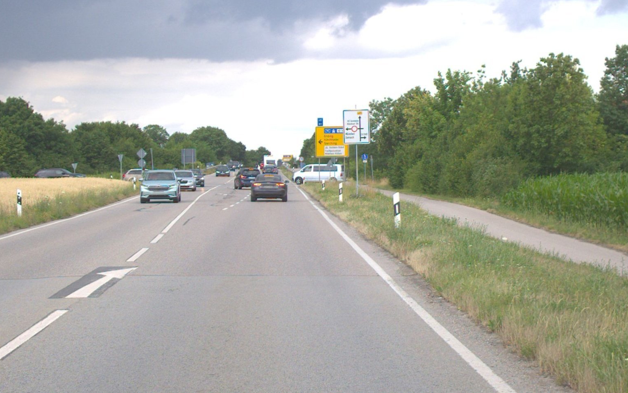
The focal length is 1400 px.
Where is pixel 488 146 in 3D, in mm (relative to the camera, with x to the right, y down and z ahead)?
(9307, -2650, 75258)

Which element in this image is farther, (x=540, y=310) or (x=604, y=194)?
(x=604, y=194)

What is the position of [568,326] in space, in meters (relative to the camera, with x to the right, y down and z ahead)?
(2.07, 1.05, 11.48)

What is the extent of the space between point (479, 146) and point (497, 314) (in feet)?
205

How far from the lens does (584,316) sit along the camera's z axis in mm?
12199

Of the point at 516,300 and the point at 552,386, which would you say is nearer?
the point at 552,386

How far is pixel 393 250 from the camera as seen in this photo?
26.2m

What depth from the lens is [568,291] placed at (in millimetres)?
15510

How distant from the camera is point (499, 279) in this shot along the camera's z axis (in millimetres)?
16374

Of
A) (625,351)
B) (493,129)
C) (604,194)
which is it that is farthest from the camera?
(493,129)

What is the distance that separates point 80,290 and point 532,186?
39.9m

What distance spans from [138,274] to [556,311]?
333 inches

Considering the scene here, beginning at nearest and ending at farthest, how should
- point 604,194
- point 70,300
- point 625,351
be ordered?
1. point 625,351
2. point 70,300
3. point 604,194

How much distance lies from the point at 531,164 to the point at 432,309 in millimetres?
48118

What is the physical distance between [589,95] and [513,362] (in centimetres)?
5212

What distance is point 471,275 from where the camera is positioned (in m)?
17.1

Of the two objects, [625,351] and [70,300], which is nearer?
[625,351]

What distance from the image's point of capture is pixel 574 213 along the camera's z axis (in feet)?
144

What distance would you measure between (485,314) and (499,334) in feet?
4.25

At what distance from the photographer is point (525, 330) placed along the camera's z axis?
1206cm

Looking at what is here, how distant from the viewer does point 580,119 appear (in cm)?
6285

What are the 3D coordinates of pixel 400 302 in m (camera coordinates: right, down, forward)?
(1.00, 1.23, 16.33)

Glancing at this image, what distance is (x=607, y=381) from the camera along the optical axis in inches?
357
